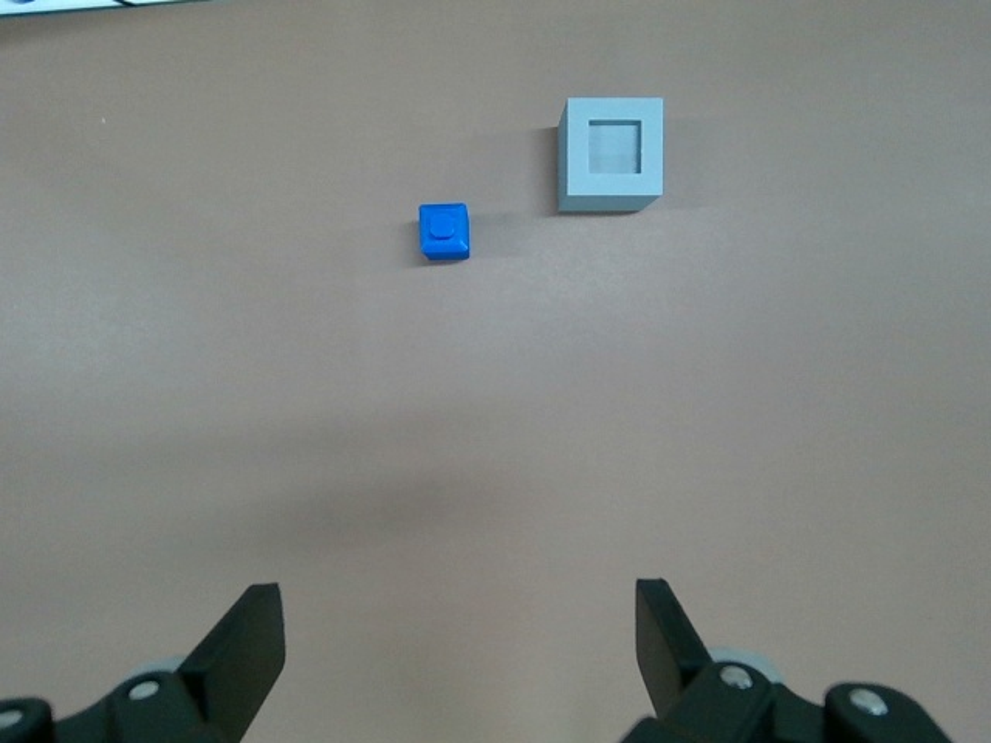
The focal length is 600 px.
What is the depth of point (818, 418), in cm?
65.9
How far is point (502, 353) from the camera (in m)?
0.646
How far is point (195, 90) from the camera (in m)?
0.618
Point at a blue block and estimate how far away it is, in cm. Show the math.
Pixel: (610, 138)
Edges: (559, 154), (661, 154)
Size in pixels = 661 - 559 = 102 px
True size: about 9.6 cm
Depth = focal length * true size / size in pixels = 600 * 9.6 / 102 = 56.5 cm
